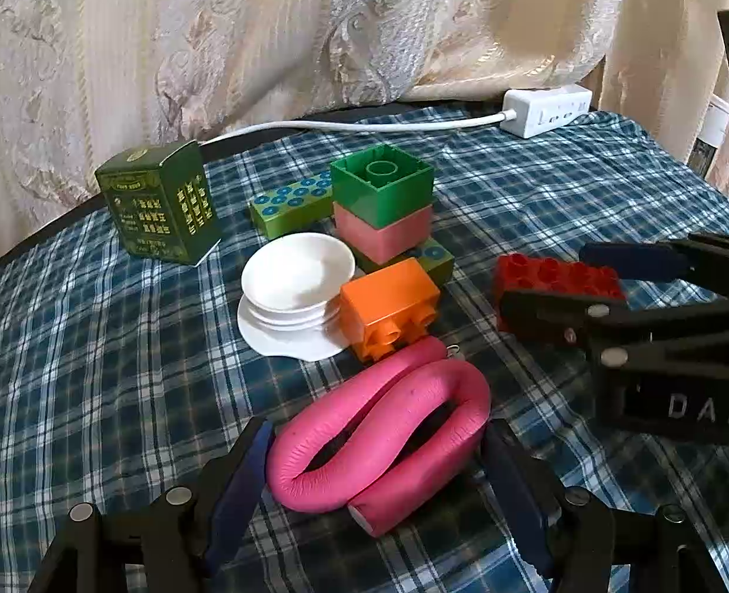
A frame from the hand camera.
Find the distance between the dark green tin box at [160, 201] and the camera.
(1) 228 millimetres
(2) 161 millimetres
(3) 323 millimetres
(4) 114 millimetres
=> 2
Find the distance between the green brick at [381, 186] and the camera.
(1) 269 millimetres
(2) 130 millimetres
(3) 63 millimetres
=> 2
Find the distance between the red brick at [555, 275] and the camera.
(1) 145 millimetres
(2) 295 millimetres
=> 1
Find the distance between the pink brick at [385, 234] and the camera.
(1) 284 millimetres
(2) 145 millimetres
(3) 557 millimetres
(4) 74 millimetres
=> 2
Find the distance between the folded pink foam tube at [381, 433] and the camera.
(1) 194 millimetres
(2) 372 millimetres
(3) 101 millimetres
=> 3
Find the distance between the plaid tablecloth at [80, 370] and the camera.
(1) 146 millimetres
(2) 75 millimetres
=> 1
